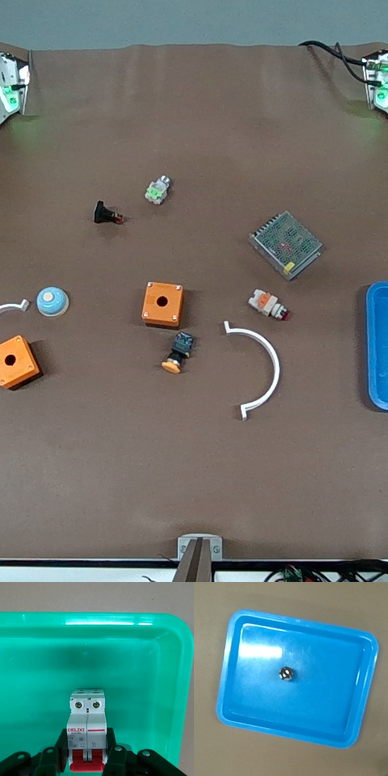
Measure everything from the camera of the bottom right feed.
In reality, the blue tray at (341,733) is 33 centimetres wide.
